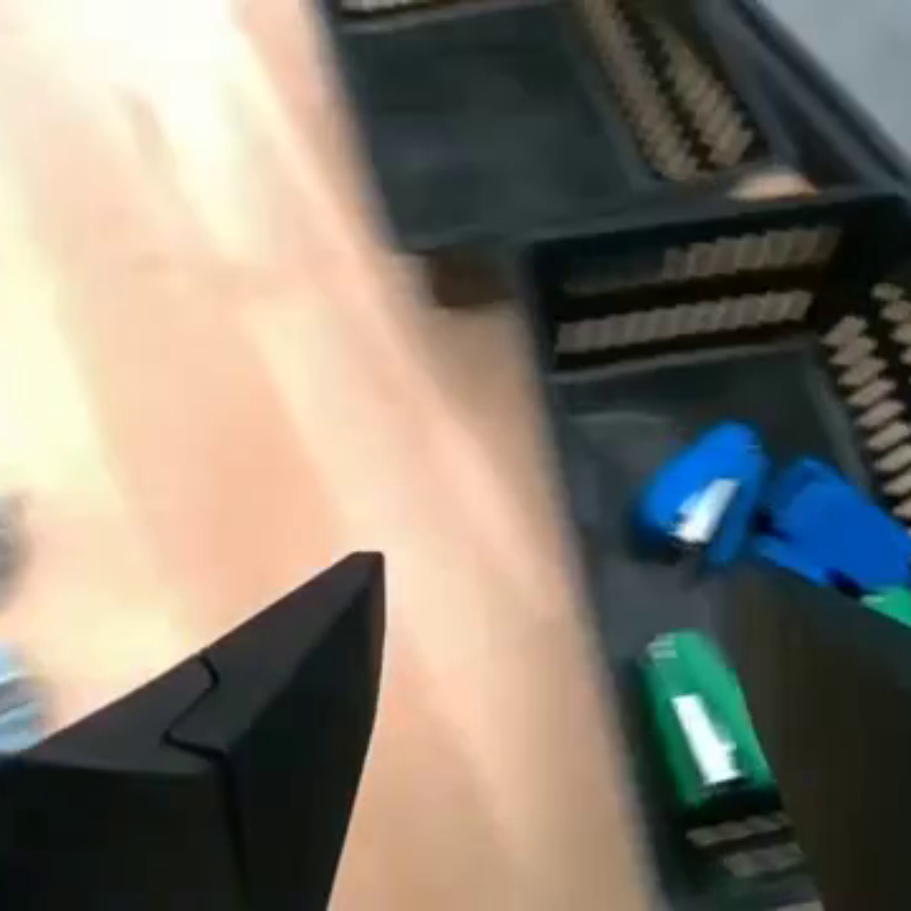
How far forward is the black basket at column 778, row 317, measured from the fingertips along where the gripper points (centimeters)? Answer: 14.7 cm.
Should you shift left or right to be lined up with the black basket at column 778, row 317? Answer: Right.
